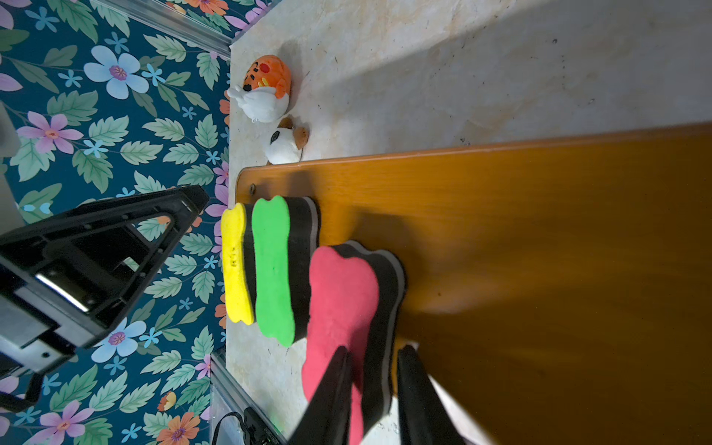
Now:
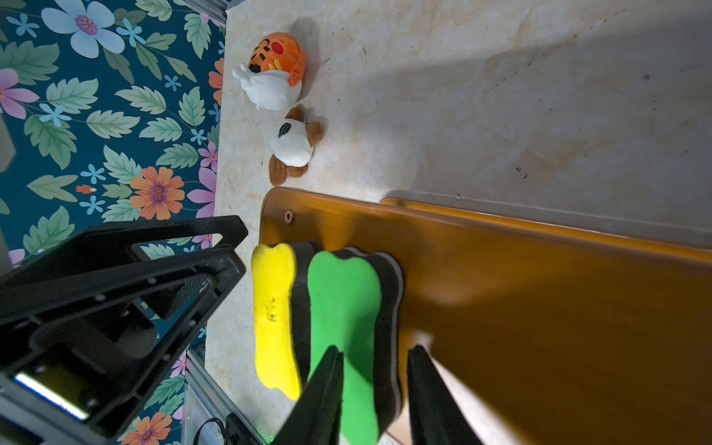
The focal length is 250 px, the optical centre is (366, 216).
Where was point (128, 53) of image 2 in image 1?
[152, 92]
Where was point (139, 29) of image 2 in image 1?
[160, 71]
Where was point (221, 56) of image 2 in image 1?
[229, 85]
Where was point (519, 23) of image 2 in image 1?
[452, 14]
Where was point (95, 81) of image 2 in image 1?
[126, 118]
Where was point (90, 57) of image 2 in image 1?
[122, 98]
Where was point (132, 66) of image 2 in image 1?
[155, 102]
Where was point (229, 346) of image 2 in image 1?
[244, 343]
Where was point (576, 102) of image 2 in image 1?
[502, 73]
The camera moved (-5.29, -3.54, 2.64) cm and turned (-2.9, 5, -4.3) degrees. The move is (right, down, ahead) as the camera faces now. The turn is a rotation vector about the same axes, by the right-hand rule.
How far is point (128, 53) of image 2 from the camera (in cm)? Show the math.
In image 1: (152, 92)
Lens distortion: small, but non-square pixels can throw off triangulation
Estimated depth ≈ 46.4 cm
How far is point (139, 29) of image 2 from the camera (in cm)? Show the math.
In image 1: (160, 71)
Lens distortion: small, but non-square pixels can throw off triangulation
Estimated depth ≈ 47.0 cm
